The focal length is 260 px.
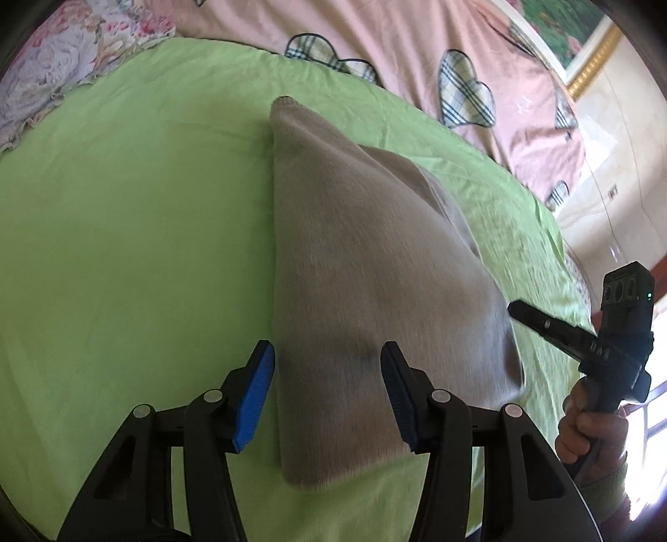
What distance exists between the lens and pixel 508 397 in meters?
0.181

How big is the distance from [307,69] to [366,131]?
0.183m

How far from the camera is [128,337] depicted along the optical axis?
0.112 m

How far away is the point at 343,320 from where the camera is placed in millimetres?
130

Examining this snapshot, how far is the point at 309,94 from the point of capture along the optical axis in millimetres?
319

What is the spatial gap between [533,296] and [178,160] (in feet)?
1.774

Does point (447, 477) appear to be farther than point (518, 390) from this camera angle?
No

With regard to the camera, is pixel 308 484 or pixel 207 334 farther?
pixel 207 334

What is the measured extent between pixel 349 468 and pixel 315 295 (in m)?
0.095

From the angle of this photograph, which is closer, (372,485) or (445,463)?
(445,463)

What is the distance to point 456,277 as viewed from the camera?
0.609 ft

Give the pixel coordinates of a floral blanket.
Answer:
[54,70]

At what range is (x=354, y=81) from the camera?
0.383 m

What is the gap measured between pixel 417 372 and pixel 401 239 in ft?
0.319

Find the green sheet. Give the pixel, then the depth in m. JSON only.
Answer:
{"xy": [124, 233], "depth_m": 0.138}

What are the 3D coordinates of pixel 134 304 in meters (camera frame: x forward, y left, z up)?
(0.123, 0.117, -0.014)

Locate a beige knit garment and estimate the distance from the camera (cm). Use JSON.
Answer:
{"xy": [367, 267], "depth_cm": 14.4}

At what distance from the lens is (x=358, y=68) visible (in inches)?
14.80

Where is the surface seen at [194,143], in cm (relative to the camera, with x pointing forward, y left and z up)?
(20.2, 13.2, 13.5)

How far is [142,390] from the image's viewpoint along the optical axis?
10.3 centimetres
